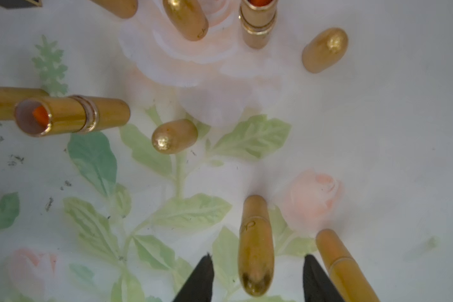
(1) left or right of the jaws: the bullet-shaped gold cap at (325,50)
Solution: Should be right.
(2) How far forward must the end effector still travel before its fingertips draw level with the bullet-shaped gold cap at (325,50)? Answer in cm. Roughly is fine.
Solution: 6 centimetres from the fingertips.
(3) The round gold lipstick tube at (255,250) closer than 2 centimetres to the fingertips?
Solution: Yep
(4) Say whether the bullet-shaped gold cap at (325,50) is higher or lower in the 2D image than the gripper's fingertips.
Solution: In the 2D image, the bullet-shaped gold cap at (325,50) appears higher than the gripper's fingertips.
